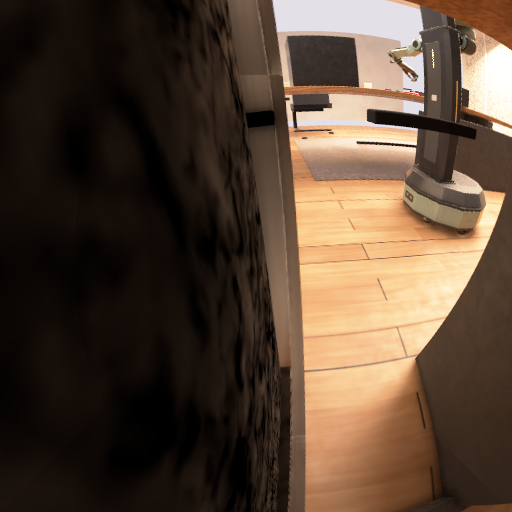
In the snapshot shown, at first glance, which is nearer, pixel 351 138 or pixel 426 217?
pixel 426 217

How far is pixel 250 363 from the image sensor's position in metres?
0.154

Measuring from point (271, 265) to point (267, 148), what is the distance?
0.190 meters

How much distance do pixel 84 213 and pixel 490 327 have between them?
0.541 metres

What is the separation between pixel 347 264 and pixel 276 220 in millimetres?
708

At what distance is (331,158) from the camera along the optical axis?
7.108ft

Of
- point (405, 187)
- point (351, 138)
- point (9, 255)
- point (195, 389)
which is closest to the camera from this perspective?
point (9, 255)

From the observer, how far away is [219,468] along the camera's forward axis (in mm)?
65

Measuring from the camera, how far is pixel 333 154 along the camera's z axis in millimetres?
2294

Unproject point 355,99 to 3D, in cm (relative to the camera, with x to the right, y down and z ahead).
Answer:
(278.1, -437.3, 499.0)

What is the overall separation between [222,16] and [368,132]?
4.635m

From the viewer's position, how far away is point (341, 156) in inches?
87.04

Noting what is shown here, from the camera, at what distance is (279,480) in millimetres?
364

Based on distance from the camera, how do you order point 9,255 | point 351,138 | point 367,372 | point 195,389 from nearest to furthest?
point 9,255, point 195,389, point 367,372, point 351,138

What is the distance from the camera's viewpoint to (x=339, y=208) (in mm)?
1319

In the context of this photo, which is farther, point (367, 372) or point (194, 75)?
point (367, 372)

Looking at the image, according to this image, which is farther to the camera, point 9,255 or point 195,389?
point 195,389

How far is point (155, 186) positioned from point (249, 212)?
15.1 centimetres

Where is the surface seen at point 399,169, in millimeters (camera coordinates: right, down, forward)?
(1373, -828, 1804)

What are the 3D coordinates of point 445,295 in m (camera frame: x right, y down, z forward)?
(0.760, 0.158, 0.697)

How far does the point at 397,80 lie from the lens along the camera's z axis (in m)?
4.358

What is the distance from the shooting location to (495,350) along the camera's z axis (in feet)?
0.761

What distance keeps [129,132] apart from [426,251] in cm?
122.4
